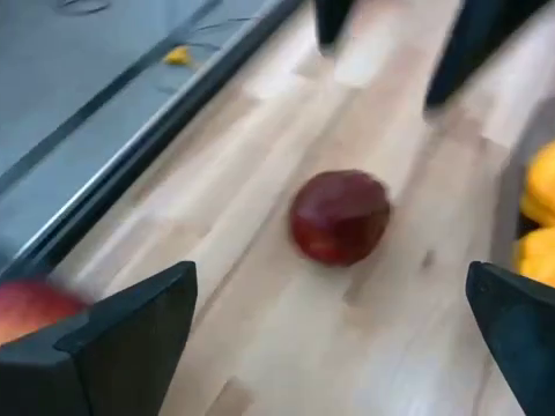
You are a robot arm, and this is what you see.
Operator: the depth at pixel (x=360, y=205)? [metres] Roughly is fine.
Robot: 0.28
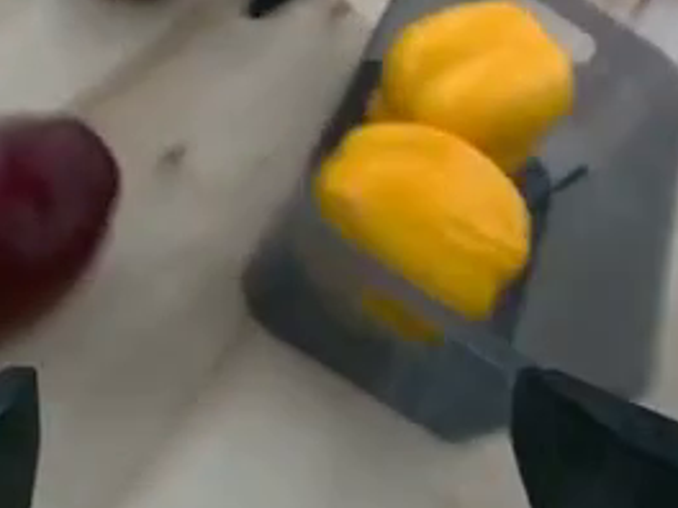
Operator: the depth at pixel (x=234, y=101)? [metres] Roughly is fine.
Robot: 0.38
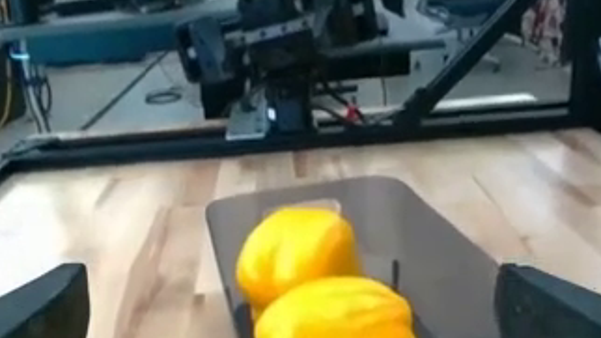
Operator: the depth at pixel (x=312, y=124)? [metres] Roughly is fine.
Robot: 0.78
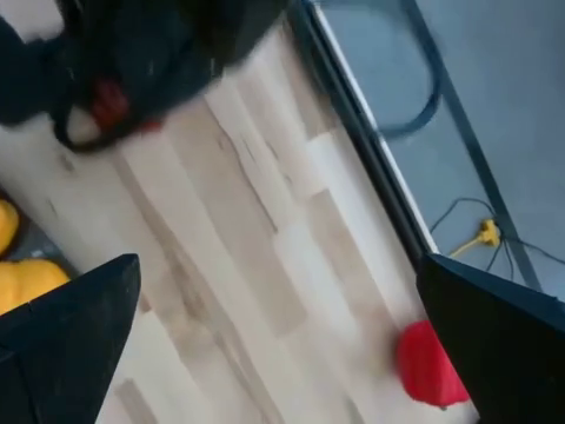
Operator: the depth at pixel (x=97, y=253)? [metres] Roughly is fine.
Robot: 0.33
